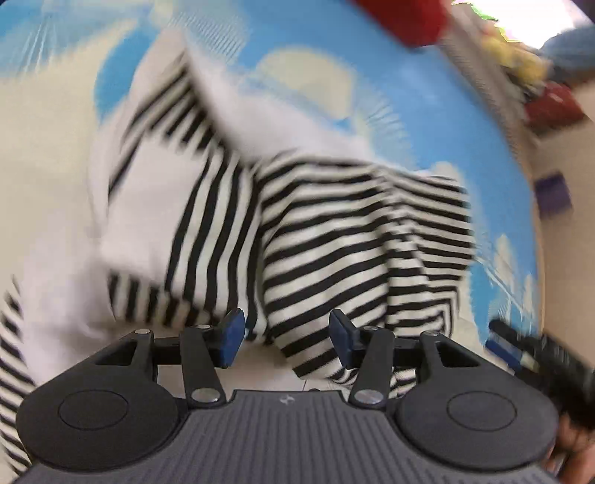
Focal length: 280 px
nearer item, the spot at pixel (434, 434) vs the spot at pixel (453, 144): The spot at pixel (434, 434)
nearer item, the spot at pixel (465, 127) vs the spot at pixel (209, 255): The spot at pixel (209, 255)
nearer item, the spot at pixel (201, 205) vs the spot at pixel (73, 335): The spot at pixel (73, 335)
the spot at pixel (200, 338) range from camera: 90 mm
d(the spot at pixel (434, 434), the spot at pixel (200, 338)): 79 mm
distance from the spot at pixel (201, 205) to the spot at pixel (73, 335): 134 mm
